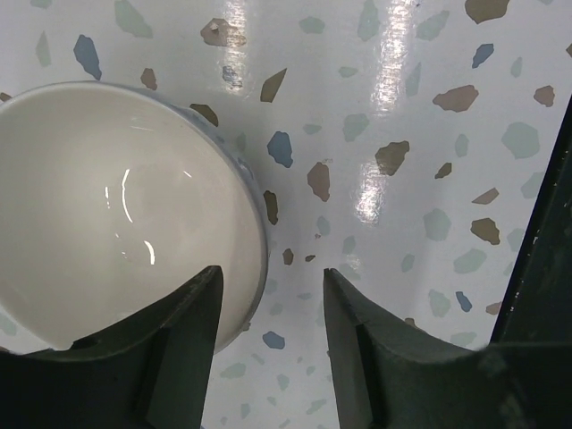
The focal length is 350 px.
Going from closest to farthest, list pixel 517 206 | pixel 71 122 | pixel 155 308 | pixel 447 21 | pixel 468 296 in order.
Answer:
pixel 155 308 < pixel 71 122 < pixel 447 21 < pixel 517 206 < pixel 468 296

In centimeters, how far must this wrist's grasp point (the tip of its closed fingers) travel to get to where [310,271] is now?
5.8

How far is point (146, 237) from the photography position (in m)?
0.17

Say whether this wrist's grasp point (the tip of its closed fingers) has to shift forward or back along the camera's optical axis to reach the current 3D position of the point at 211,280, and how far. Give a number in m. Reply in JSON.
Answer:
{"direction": "back", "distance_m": 0.023}

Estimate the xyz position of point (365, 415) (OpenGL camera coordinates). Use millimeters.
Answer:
(15, -40, -70)

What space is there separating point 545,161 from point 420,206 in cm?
6.6

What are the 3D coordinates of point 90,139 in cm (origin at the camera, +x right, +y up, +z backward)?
(-8.2, 3.1, -14.0)

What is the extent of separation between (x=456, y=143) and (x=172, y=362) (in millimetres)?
161

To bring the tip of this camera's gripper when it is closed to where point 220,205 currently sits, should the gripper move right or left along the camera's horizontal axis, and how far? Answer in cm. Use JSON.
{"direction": "left", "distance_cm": 2.7}

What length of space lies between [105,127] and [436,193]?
159mm

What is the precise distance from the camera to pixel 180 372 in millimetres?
89

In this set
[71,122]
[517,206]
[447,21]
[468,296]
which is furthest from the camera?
[468,296]

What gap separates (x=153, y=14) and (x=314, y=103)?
85 millimetres

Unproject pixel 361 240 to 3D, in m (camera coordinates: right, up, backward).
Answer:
(0.039, -0.013, -0.195)

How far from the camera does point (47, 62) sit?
0.17m

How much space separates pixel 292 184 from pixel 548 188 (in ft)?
0.44

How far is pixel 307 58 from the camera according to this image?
6.44 inches

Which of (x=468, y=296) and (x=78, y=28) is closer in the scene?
(x=78, y=28)

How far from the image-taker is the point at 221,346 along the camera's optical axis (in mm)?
141

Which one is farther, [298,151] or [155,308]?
[298,151]

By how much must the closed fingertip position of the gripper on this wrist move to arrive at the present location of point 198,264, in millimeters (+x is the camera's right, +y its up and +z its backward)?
(-38, 1, -27)

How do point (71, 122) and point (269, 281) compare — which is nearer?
point (71, 122)

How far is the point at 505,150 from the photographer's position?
0.574 ft

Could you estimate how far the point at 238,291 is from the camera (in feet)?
0.48

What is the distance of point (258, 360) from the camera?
0.23 metres

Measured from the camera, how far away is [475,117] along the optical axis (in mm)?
170
